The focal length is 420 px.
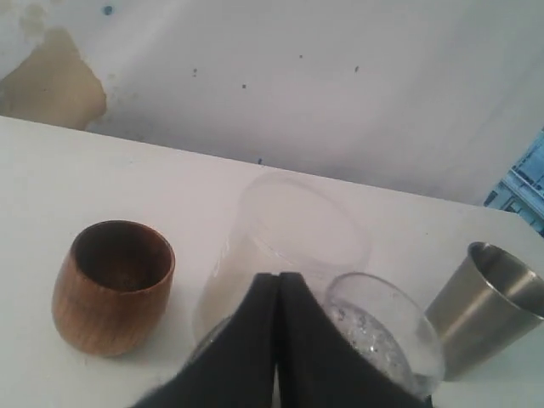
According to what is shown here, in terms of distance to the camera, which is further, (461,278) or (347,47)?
(347,47)

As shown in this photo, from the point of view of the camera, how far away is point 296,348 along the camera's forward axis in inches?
3.06

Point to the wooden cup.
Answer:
(114, 285)

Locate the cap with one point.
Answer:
(387, 337)

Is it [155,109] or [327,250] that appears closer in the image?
[327,250]

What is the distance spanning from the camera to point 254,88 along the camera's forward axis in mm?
576

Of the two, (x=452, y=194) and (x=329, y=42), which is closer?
(x=329, y=42)

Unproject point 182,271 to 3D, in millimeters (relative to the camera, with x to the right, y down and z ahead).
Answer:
(-83, 80, 391)

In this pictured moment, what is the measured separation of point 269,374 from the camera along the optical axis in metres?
0.07

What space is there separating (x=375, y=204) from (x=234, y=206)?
0.864 ft

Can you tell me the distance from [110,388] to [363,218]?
1.371ft

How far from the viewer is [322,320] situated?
89 millimetres

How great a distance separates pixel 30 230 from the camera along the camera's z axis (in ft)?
1.17

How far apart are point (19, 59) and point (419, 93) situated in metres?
0.55

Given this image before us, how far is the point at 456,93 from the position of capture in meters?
0.70

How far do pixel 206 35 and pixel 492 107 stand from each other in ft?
1.73

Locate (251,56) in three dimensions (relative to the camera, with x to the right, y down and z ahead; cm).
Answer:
(-2.6, -16.8, 54.4)

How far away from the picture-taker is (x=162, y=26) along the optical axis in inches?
19.05

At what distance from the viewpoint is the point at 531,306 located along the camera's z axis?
0.38 metres
